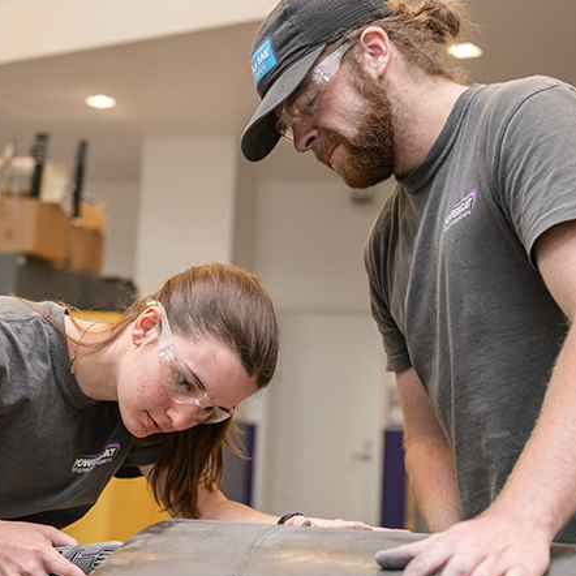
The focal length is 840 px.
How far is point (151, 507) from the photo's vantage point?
12.0ft

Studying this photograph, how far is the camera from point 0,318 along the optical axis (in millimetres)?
1152

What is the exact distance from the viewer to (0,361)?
110cm

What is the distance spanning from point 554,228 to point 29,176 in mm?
3603

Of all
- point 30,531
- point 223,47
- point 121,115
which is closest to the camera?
point 30,531

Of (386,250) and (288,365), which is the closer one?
(386,250)

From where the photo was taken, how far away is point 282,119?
51.8 inches

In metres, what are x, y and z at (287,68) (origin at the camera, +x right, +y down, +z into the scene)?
(0.00, -0.32, 1.25)

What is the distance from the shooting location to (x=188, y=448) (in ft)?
4.57

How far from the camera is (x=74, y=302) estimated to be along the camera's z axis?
396cm

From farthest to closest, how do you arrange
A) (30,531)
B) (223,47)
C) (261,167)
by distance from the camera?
1. (261,167)
2. (223,47)
3. (30,531)

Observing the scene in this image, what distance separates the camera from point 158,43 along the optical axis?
3.99 meters

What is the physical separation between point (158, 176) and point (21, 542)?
463cm

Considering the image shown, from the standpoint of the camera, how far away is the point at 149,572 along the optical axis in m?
0.85

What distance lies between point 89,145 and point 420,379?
476 cm

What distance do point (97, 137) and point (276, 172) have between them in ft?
4.37

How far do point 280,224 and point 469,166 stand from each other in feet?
17.2

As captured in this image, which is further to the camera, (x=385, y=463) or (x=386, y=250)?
(x=385, y=463)

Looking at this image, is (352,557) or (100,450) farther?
(100,450)

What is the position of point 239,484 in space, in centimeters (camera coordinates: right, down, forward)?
(-29, 115, 490)

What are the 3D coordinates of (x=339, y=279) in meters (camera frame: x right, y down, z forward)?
(0.38, -0.06, 6.31)

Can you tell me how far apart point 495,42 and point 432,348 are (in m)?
2.99

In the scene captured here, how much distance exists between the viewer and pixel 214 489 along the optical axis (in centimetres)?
145
